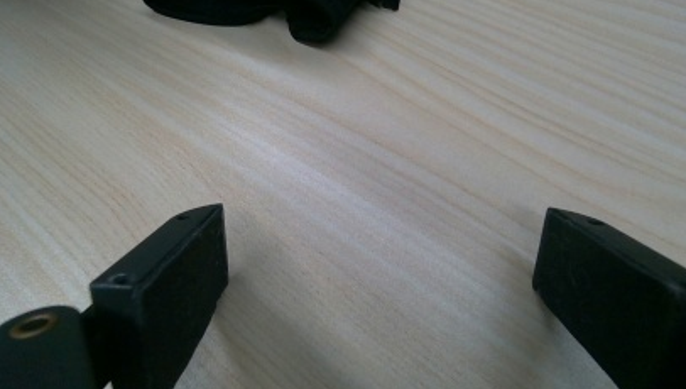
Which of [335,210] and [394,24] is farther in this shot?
[394,24]

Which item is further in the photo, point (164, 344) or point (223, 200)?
point (223, 200)

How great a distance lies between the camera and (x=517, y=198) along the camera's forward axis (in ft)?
0.376

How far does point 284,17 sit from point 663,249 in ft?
0.515

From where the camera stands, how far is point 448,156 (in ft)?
0.401

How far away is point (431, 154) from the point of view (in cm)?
12.3

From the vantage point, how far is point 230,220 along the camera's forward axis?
0.111 metres

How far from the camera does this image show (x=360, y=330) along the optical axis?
0.096 meters

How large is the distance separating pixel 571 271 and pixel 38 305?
0.133m

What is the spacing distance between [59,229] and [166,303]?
0.075 metres

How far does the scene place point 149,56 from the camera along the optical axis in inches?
5.67

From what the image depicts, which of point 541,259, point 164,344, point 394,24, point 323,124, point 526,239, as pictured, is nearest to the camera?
point 164,344

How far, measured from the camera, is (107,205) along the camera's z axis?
4.47 inches

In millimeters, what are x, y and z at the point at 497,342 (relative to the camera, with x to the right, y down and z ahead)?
(40, 38, 95)

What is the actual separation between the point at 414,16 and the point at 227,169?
0.103m

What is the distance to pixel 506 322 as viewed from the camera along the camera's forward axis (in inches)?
3.83

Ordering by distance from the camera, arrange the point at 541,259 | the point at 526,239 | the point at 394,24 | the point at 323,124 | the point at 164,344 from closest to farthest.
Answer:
1. the point at 164,344
2. the point at 541,259
3. the point at 526,239
4. the point at 323,124
5. the point at 394,24

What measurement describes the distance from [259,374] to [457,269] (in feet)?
0.196

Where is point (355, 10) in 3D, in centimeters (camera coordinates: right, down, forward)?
(0.5, -7.9, 15.8)

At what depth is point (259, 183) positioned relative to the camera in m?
0.117

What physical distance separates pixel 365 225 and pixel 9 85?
0.470 feet

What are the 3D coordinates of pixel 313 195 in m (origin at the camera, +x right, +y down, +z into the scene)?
(-0.009, 0.000, 0.115)

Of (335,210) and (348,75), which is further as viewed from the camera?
(348,75)
